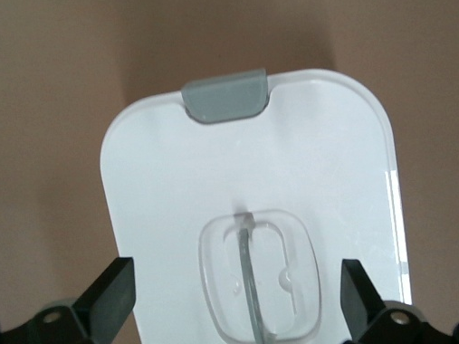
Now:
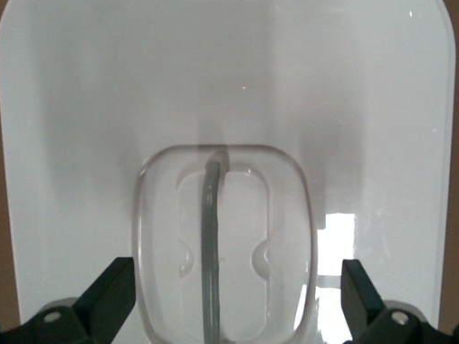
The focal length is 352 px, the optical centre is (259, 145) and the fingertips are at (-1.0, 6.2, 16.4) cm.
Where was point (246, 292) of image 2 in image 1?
[278, 301]
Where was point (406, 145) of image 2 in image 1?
[366, 197]
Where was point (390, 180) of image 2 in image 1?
[360, 221]
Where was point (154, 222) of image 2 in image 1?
[213, 265]
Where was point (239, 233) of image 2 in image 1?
[267, 265]
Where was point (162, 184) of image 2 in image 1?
[214, 240]
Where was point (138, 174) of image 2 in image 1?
[198, 236]
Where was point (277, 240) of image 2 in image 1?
[293, 266]
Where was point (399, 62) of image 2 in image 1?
[352, 145]
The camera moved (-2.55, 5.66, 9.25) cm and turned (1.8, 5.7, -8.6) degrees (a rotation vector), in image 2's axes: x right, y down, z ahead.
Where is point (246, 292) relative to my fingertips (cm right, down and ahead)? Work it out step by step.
In image 1: (278, 301)
Lens distortion: small
Corrected for the turn = (278, 301) rotated by (-1.8, -5.7, 8.6) degrees = (218, 313)
Parallax in x = 218 - 246 = -28 px
Pixels from centre = 218 - 259 = -41 px
Depth = (focal length * move right - pixels from centre * move ahead) / parallax = (352 * (-2.55) - (-41) * 9.25) / (-28) = (-897.6 - (-379.25)) / (-28) = -518.35 / (-28) = 18.5 cm
Right of the camera = (x - centre x) * depth / focal length = (246 - 259) * 18.5 / 352 = -0.7 cm
Down from the camera = (y - centre y) * depth / focal length = (292 - 145) * 18.5 / 352 = 7.7 cm
From the fingertips = (right, down, depth) - fingertips = (-0.7, 7.7, 18.5) - (-1.0, 6.2, 16.4) = (0.3, 1.5, 2.1) cm
Between the fingers? no
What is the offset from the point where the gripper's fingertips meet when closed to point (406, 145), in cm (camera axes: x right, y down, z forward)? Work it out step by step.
In image 1: (366, 197)
Lens distortion: small
Corrected for the turn = (366, 197) rotated by (-1.8, -5.7, 8.6) degrees = (320, 220)
Parallax in x = 320 - 406 = -86 px
Pixels from centre = 320 - 259 = 61 px
Depth = (focal length * move right - pixels from centre * move ahead) / parallax = (352 * (-2.55) - 61 * 9.25) / (-86) = (-897.6 - 564.25) / (-86) = -1461.85 / (-86) = 17.0 cm
Right of the camera = (x - centre x) * depth / focal length = (406 - 259) * 17.0 / 352 = 7.1 cm
Down from the camera = (y - centre y) * depth / focal length = (145 - 145) * 17.0 / 352 = 0.0 cm
From the fingertips = (right, down, depth) - fingertips = (7.1, 0.0, 17.0) - (-1.0, 6.2, 16.4) = (8.1, -6.2, 0.6) cm
Between the fingers? no
